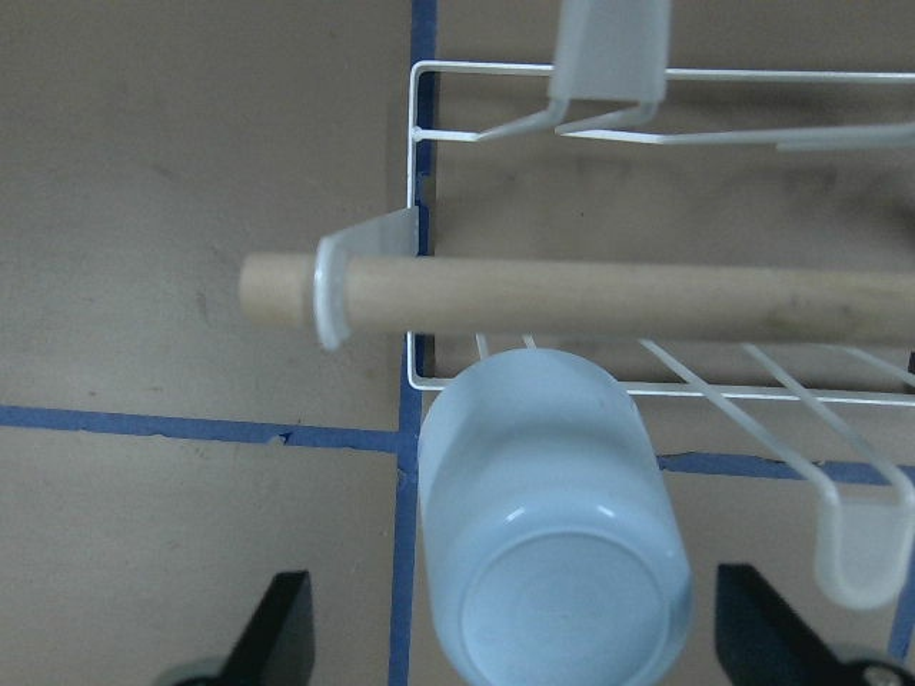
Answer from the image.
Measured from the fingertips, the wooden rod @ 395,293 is 85 millimeters away.
